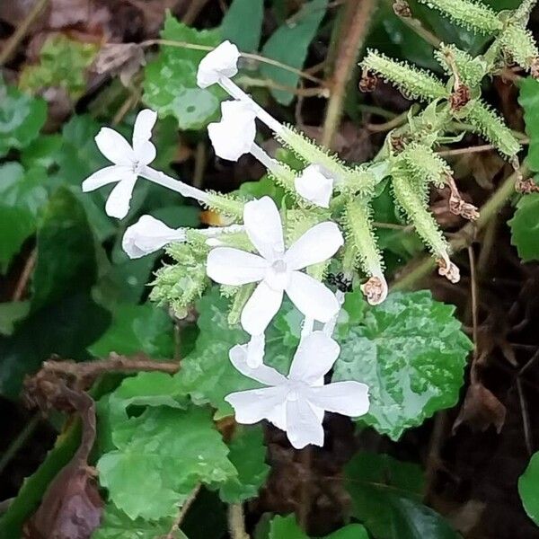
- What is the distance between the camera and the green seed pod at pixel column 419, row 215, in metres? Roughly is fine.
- 0.18 metres from the camera.
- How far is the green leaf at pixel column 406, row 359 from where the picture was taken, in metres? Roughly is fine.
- I'd estimate 0.20 metres.
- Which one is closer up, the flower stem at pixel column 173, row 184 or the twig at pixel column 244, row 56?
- The flower stem is the nearer one.
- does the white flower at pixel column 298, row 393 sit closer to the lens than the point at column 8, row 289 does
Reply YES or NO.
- YES
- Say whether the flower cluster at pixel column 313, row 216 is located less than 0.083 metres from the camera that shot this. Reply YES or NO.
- NO
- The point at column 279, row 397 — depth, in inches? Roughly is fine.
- The point at column 279, row 397 sits about 7 inches away.
